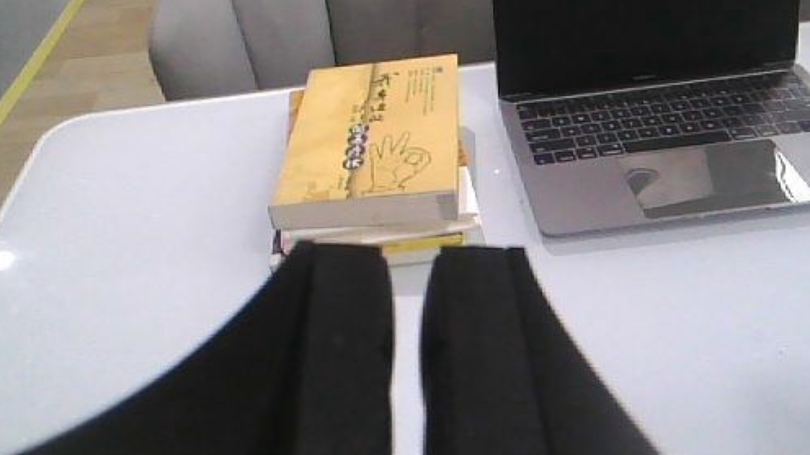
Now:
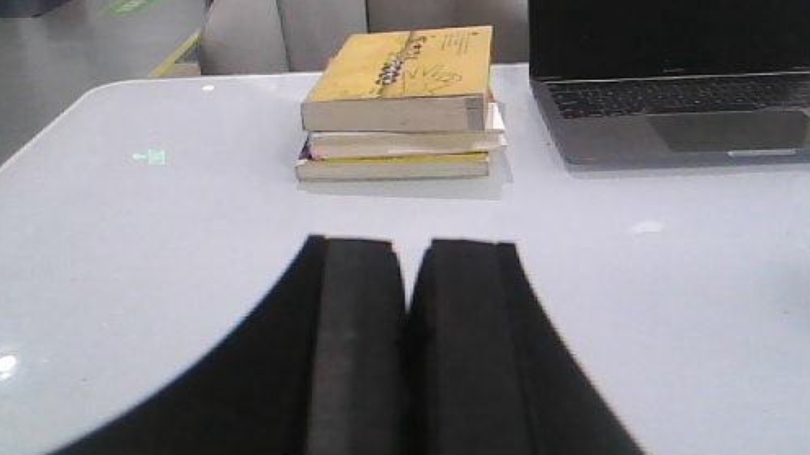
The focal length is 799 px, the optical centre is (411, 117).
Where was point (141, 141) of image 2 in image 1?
[107, 219]
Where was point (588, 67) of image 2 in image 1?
[558, 82]
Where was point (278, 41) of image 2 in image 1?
[233, 28]
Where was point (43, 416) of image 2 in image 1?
out of view
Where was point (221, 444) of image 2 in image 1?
on the gripper
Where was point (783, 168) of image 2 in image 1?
[754, 229]
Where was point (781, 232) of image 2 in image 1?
[753, 332]
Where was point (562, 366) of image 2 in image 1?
on the gripper
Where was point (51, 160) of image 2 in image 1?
[18, 258]
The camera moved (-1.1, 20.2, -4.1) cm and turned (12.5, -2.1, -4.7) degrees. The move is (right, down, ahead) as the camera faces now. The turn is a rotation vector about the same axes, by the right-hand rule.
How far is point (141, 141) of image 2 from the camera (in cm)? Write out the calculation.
Match in image 1: (107, 219)
Lens distortion: small
With the camera's turn undone = (107, 219) rotated by (-12.5, 2.1, 4.7) degrees = (111, 376)
Disparity in y = 376 - 141 = 235 px
Pixels from centre = 376 - 117 = 259 px
Depth = (focal length * move down - pixels from centre * move ahead) / disparity = (799 * 20.2 - 259 * (-4.1)) / 235 = (16139.8 - (-1061.9)) / 235 = 17201.7 / 235 = 73.2 cm
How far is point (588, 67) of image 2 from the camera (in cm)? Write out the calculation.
Match in image 1: (558, 82)
Lens distortion: small
With the camera's turn undone = (558, 82) rotated by (-12.5, 2.1, 4.7) degrees = (586, 272)
Disparity in y = 272 - 67 = 205 px
Pixels from centre = 272 - 117 = 155 px
Depth = (focal length * move down - pixels from centre * move ahead) / disparity = (799 * 20.2 - 155 * (-4.1)) / 205 = (16139.8 - (-635.5)) / 205 = 16775.3 / 205 = 81.8 cm
